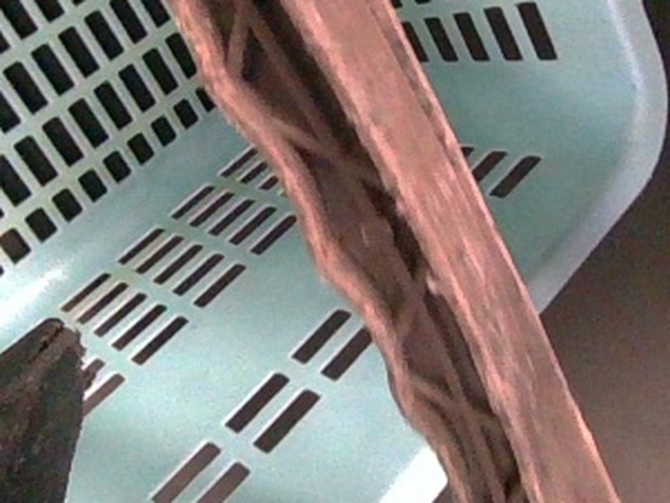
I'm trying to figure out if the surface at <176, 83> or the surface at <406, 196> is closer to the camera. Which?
The surface at <406, 196>
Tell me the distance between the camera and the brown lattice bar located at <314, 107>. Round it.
8 cm
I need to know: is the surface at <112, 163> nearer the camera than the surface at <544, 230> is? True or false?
False
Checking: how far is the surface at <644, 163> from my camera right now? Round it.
32 cm
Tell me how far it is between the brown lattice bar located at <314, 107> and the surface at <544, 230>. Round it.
23 cm
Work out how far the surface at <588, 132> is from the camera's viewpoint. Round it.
32 cm
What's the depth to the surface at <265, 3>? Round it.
8 cm
